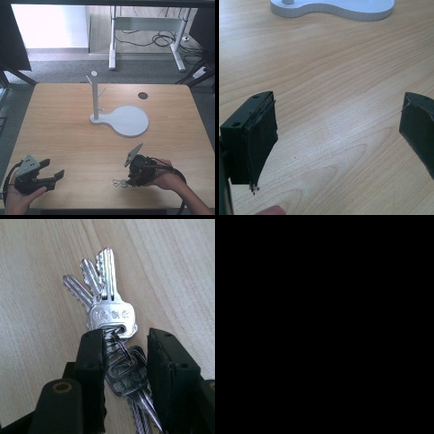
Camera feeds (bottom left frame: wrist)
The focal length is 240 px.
The nearer to the camera, of the surface at <170, 238> and the surface at <150, 345>, is the surface at <150, 345>.
The camera is separated from the surface at <117, 256> by 5 inches.
In camera coordinates, the keys at pixel <115, 347> has a depth of 5 inches.
From the viewpoint of this photo, the surface at <140, 228> is 5 inches away.
